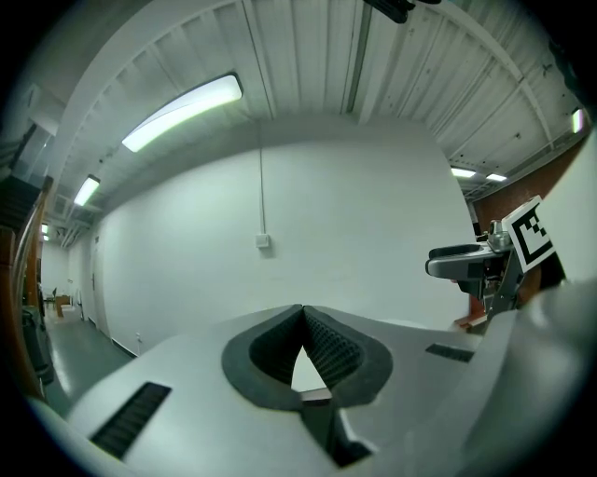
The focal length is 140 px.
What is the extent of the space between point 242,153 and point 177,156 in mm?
946

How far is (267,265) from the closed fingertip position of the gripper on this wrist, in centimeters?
85.9

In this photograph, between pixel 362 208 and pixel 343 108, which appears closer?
pixel 362 208

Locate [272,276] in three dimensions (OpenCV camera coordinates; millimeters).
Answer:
(-183, 260, 910)

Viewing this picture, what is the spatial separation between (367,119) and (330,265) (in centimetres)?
144.7

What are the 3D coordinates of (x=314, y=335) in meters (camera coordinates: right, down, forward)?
(0.010, 0.070, 0.088)

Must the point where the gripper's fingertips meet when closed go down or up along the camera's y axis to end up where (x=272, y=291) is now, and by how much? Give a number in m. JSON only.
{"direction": "down", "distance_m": 0.304}

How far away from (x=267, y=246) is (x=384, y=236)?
2.670ft

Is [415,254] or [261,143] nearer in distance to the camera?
[415,254]

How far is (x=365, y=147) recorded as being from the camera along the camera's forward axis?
3.492 ft

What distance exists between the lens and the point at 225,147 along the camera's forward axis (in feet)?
3.813

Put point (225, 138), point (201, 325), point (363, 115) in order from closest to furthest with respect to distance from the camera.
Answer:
point (201, 325), point (363, 115), point (225, 138)

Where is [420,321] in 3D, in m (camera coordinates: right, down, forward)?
(0.894, 0.634, 0.770)

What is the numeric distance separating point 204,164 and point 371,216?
5.148 feet

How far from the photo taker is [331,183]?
100.8 centimetres

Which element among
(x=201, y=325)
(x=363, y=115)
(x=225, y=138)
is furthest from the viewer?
(x=225, y=138)

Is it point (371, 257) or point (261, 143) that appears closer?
point (371, 257)

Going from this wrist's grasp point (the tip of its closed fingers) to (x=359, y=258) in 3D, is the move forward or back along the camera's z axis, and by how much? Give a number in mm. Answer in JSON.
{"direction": "forward", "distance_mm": 784}

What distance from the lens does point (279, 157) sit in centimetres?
108.5

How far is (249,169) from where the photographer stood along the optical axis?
108.2 centimetres

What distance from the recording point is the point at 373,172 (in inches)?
39.80

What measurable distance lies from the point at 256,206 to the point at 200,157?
0.943 metres

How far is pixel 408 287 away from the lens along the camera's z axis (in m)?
0.831

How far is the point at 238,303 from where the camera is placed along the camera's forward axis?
2.911ft

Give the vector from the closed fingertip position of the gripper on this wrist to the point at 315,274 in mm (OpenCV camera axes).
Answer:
(92, 188, 785)

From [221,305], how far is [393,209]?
1.454 meters

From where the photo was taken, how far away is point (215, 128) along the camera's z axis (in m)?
1.147
